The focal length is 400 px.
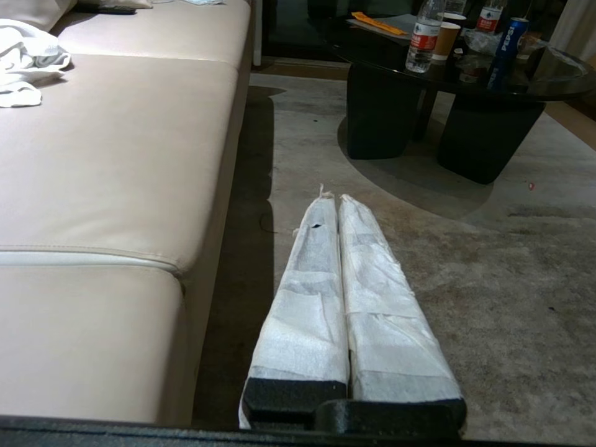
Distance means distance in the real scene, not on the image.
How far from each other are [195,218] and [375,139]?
43.07 inches

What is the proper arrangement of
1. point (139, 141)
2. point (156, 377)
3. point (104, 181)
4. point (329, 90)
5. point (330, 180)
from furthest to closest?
1. point (329, 90)
2. point (330, 180)
3. point (139, 141)
4. point (104, 181)
5. point (156, 377)

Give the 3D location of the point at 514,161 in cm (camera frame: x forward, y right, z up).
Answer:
(165.6, 89.0, 25.4)

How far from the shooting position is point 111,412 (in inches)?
11.76

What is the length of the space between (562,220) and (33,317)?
1508 mm

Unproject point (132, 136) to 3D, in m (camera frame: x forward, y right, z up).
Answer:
(0.638, -0.263, 0.137)

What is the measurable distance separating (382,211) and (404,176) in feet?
0.86

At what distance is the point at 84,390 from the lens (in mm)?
307

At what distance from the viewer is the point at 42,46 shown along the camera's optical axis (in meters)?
0.81

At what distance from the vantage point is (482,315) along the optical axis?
0.98m

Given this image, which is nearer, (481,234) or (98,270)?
(98,270)

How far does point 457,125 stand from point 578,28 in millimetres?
1461

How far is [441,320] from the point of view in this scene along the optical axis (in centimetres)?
96.0

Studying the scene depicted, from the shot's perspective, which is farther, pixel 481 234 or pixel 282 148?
pixel 282 148

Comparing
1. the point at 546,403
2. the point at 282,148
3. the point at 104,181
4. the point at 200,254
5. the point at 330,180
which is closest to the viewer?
the point at 200,254

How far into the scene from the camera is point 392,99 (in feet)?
4.53

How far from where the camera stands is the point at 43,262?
419 mm

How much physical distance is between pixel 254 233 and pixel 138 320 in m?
0.77

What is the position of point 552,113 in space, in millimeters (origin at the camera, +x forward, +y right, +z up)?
(2152, 1359, 590)

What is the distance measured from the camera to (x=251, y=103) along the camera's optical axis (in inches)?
73.63

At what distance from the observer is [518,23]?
1.22 meters

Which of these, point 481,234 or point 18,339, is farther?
point 481,234

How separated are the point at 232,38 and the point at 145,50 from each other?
273 millimetres
